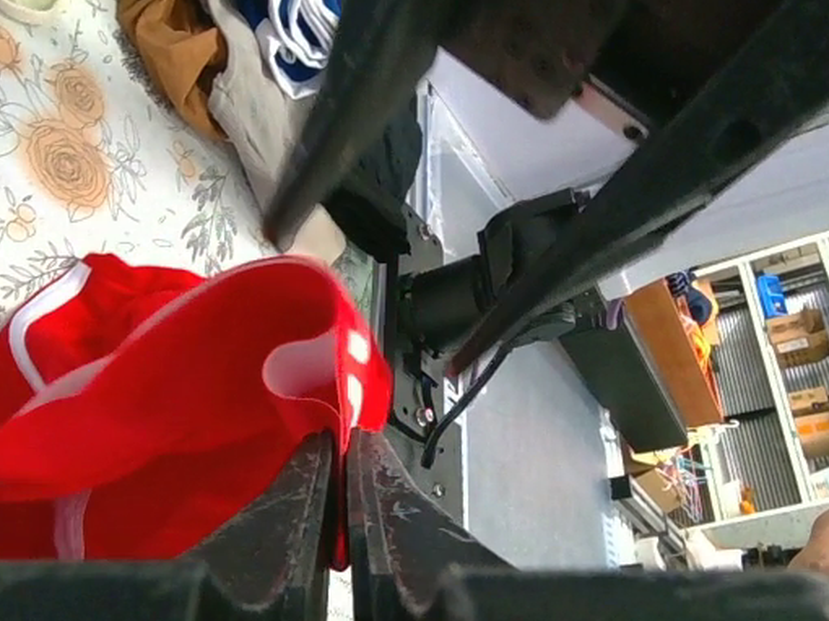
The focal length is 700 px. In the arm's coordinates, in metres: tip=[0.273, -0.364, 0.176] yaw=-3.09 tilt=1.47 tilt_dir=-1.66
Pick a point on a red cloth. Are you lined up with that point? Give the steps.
Red cloth: at (179, 371)
Going straight down, the gripper lands at: (12, 544)
Gap right in the image ≈ -0.019 m, ignoring height (the point only appears right of the landing spot because of the viewpoint)
Gap up in the image ≈ 0.021 m
Image right, in the arm's axes = (cos(yaw), sin(yaw)) = (cos(-3.09), sin(-3.09)) = (-0.999, -0.052)
Image up, in the arm's axes = (-sin(yaw), cos(yaw)) = (0.052, -0.999)
Move = gap right · image right + gap up · image up = -0.019 · (-0.999, -0.052) + 0.021 · (0.052, -0.999) = (0.020, -0.020) m
New position = tip + move = (0.273, -0.364) + (0.020, -0.020) = (0.293, -0.384) m
Distance to move = √(0.020² + (-0.020)²) = 0.028 m
Lined up (within 0.02 m)? 0.028 ≥ 0.02, so no
